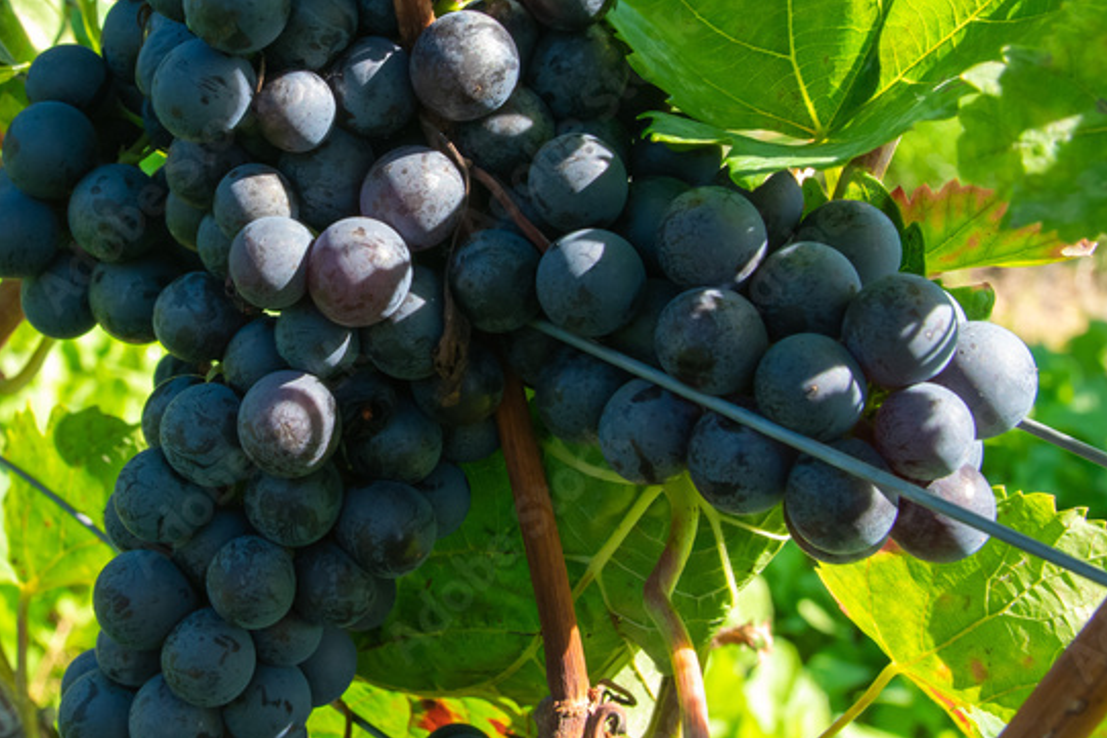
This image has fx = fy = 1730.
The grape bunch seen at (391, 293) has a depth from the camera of 24.6 cm.
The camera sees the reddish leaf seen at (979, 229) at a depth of 27.9 cm.
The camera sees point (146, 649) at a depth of 26.4 cm.
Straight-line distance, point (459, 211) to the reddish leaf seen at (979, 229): 8.8 cm.
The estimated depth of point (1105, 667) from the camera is 21.8 cm.
